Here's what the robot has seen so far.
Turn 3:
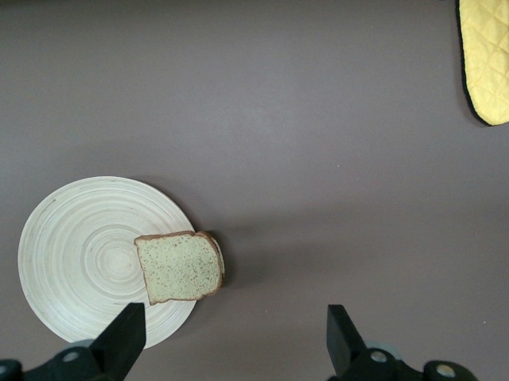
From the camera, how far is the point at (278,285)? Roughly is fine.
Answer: about 535 millimetres
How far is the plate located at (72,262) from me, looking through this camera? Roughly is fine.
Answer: about 522 millimetres
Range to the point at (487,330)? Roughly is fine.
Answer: about 537 millimetres
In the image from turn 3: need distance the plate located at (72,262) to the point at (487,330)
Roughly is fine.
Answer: about 730 millimetres
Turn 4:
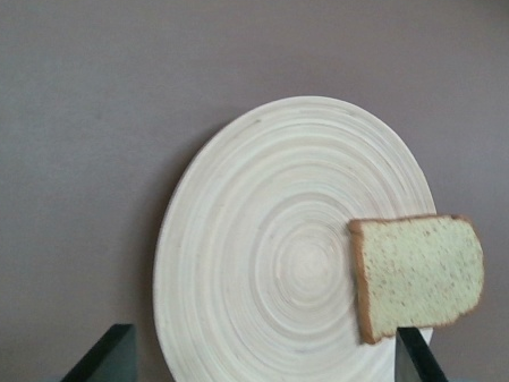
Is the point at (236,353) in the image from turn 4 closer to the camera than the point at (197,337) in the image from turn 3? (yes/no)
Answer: yes
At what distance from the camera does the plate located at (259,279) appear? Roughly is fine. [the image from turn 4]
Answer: about 371 millimetres
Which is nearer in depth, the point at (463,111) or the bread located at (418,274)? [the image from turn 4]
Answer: the bread located at (418,274)
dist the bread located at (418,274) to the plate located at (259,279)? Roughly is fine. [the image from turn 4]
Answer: about 162 millimetres
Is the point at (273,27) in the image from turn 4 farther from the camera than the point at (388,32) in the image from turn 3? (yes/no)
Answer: no
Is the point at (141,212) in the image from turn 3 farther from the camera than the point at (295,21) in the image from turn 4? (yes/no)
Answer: yes
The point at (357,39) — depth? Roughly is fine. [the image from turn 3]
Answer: about 489 millimetres
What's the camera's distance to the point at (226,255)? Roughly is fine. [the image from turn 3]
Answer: about 532 millimetres
